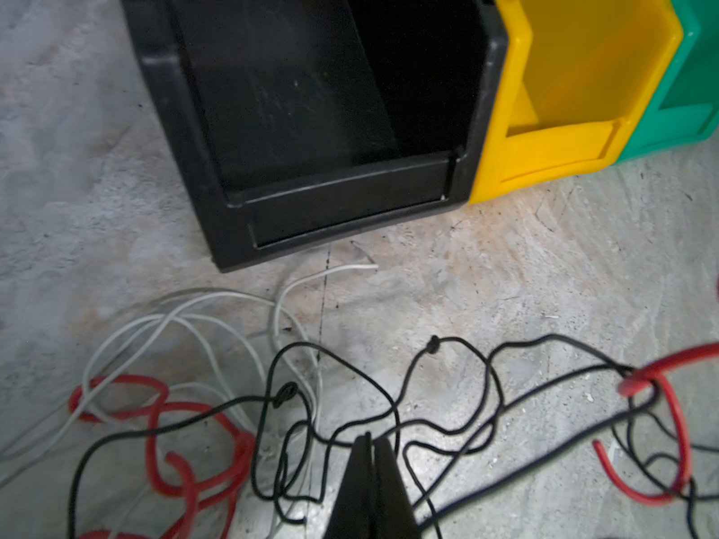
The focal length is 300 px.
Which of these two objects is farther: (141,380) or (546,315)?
(546,315)

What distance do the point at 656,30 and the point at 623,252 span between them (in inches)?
5.20

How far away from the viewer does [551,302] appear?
0.193 meters

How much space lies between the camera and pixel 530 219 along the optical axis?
0.202 meters

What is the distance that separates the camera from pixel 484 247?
0.187 m

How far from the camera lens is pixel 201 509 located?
120mm

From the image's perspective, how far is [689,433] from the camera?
8.09 inches

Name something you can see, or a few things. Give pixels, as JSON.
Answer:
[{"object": "black cable", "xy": [433, 342]}]

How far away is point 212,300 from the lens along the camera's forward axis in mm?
138

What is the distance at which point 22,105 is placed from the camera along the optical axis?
0.133m

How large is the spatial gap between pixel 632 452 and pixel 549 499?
0.242 feet

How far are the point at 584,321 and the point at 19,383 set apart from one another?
0.290m

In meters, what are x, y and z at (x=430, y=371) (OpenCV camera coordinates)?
(0.038, 0.052, 0.160)

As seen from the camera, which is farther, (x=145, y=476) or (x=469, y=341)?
(x=469, y=341)

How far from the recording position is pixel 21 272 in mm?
121

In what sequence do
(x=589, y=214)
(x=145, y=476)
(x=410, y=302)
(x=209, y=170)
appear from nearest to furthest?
(x=209, y=170) → (x=145, y=476) → (x=410, y=302) → (x=589, y=214)

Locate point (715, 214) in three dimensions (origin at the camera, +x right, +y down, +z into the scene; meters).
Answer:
(0.326, -0.047, 0.268)

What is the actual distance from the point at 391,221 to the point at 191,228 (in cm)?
9.2
